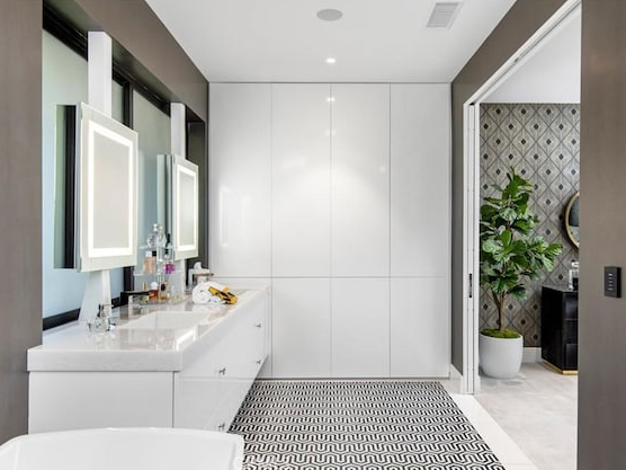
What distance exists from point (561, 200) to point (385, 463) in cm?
336

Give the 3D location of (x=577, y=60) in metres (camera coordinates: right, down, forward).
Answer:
(1.86, -1.23, 3.60)

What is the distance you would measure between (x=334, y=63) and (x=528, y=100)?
6.71ft

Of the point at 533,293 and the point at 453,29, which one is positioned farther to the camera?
the point at 533,293

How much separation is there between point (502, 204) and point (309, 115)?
1.82 meters

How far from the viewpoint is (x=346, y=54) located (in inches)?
143

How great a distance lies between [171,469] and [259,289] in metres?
2.99

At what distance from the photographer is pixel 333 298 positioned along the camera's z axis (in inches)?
170

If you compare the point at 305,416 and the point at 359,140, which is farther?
the point at 359,140

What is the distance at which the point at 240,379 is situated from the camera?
9.98ft

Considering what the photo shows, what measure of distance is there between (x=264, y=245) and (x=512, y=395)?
7.48ft

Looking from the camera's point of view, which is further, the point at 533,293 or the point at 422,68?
the point at 533,293

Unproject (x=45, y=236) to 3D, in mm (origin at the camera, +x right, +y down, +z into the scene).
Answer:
(-1182, 5, 2337)

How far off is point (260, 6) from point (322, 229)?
6.28ft

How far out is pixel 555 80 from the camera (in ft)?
13.4

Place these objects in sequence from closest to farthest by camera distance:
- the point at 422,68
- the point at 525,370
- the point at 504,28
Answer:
the point at 504,28, the point at 422,68, the point at 525,370

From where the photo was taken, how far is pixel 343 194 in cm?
431

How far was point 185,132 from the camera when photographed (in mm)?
3942

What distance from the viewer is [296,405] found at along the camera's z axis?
146 inches

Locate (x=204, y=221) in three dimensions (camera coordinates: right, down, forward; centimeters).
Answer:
(-89, -11, 430)

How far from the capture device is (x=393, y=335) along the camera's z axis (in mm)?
4310

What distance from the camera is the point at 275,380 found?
4.33 metres

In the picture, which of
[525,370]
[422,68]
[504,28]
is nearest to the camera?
[504,28]
